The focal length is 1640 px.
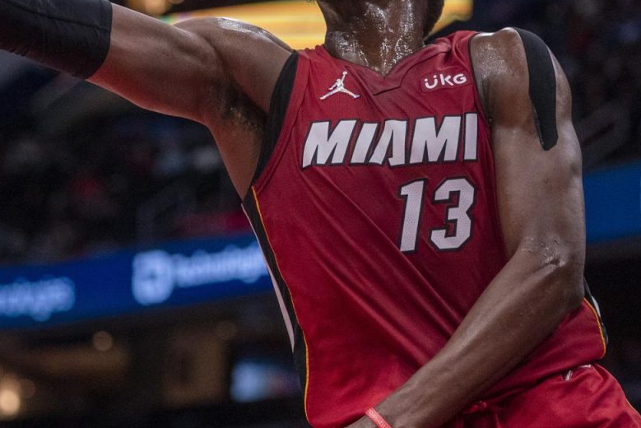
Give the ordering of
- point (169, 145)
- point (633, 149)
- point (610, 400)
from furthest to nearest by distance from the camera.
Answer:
point (169, 145) → point (633, 149) → point (610, 400)

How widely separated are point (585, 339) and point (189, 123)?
21.3 metres

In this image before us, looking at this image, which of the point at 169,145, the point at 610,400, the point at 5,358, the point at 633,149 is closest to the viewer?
the point at 610,400

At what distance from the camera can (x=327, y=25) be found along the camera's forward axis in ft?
12.7

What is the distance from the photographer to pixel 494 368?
10.7 ft

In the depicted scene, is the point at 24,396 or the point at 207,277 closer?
the point at 207,277

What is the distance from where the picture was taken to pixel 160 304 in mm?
21378

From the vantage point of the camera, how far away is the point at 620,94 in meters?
18.5

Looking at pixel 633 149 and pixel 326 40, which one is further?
pixel 633 149

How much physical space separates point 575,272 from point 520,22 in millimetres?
19910

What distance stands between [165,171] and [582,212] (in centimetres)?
1981

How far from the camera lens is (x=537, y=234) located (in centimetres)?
338

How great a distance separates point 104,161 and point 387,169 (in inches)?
812

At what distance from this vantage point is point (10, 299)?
22385 millimetres

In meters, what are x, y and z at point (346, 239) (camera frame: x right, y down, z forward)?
(0.06, 0.05, 3.49)

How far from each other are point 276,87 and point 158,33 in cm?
30

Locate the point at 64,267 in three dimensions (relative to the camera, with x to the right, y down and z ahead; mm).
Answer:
(-3470, 734, 22170)

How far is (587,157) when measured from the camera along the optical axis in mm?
18382

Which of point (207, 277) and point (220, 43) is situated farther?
point (207, 277)

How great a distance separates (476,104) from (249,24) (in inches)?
24.6

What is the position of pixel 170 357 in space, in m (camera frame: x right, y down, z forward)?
(-2.44, 2.34, 26.72)

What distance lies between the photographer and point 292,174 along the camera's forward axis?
3.57 meters

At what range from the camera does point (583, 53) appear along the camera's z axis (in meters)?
20.0
